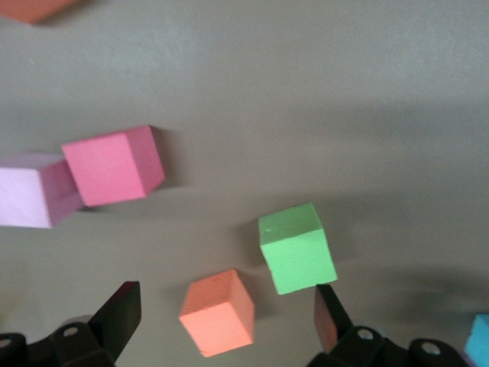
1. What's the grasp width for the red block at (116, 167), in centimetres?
Close to 7.9 cm.
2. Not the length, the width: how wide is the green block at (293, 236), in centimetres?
6.0 cm, roughly.
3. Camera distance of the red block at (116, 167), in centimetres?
It's roughly 26.0 cm from the lens.
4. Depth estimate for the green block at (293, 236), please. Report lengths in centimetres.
Somewhere near 27.5 cm.
